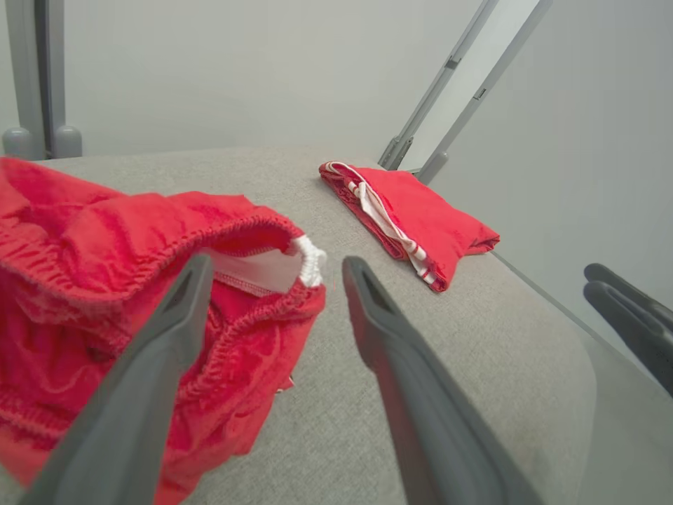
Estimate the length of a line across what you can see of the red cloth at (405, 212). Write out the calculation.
Physical size ≈ 17.0 cm
Opposite edges: (345, 163), (460, 257)
Size in the image = √((460 − 345)² + (257 − 163)²) = 149 px
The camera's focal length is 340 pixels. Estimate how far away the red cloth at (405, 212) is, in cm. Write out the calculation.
Depth = focal length × physical size ÷ size in the image = 340 × 17.0 ÷ 149 = 38.8 cm
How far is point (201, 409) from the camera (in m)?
0.147
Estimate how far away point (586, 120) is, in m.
0.899
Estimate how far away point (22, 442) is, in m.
0.136
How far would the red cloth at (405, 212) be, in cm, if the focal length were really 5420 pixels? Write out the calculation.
Depth = focal length × physical size ÷ size in the image = 5420 × 17.0 ÷ 149 = 618.4 cm
